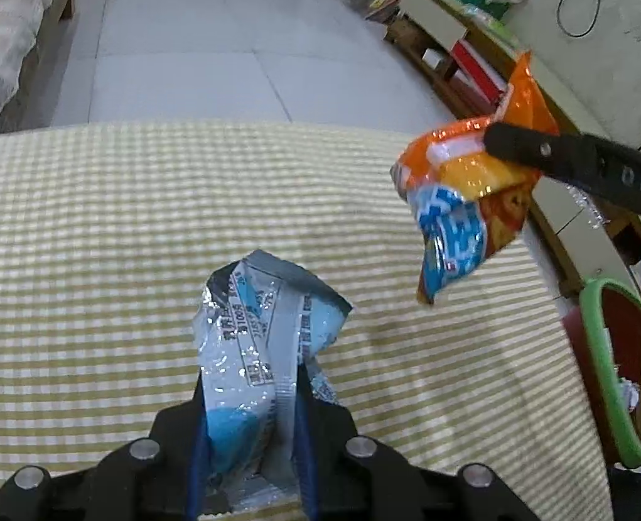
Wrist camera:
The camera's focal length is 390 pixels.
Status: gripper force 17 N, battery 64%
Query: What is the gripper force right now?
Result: 17 N
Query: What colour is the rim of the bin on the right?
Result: The rim of the bin is green.
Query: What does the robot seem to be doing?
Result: Picking up empty wrappers
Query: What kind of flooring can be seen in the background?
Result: Pale, shiny tiles
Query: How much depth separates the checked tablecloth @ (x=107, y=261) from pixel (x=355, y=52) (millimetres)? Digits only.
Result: 1355
